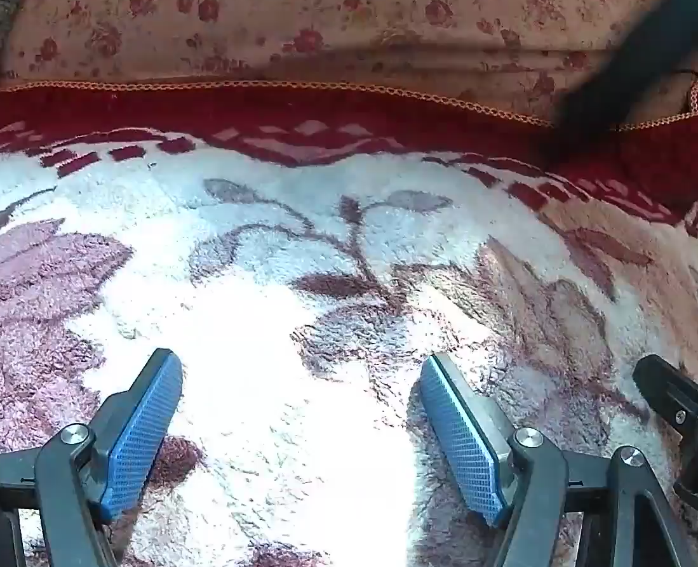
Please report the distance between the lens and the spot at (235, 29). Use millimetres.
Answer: 264 millimetres.
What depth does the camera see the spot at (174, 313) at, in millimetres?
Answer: 127 millimetres.
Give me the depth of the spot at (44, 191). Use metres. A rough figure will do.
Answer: 0.16 metres.
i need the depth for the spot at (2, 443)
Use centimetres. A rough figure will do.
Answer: 8 centimetres.
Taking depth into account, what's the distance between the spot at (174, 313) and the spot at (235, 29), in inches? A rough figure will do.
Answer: 10 inches.
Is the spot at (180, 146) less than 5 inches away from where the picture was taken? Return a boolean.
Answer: False
